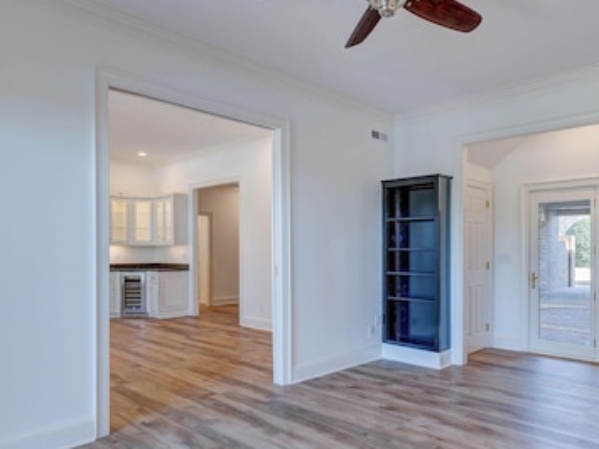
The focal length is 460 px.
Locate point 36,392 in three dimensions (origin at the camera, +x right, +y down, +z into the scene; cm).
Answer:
(-156, 103, 295)

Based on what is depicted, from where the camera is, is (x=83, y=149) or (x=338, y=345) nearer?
(x=83, y=149)

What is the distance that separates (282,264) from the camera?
431 centimetres

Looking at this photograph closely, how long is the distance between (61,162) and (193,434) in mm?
1950

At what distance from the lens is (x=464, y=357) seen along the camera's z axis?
4.74 meters

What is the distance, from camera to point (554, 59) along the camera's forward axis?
3.63 meters

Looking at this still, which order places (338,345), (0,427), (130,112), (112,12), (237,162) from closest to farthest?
(0,427) < (112,12) < (338,345) < (130,112) < (237,162)

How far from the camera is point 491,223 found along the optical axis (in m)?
5.56

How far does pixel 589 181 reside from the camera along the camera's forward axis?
4775 mm

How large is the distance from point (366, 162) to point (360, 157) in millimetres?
121

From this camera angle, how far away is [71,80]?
3202 mm

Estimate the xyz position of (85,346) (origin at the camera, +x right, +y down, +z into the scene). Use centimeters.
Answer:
(-136, 81, 314)

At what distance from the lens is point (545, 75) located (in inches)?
155

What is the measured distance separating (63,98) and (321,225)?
2.38 m

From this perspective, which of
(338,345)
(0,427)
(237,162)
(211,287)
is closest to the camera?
(0,427)

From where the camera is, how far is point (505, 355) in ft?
16.5

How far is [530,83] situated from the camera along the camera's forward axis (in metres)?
4.12

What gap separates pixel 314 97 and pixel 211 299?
6668 millimetres

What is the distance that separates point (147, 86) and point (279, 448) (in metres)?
2.64

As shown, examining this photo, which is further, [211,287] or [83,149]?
[211,287]

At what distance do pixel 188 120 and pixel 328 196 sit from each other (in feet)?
8.50

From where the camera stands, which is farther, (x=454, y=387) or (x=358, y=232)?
(x=358, y=232)

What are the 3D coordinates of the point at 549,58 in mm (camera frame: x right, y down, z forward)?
(2078, -1367, 3607)
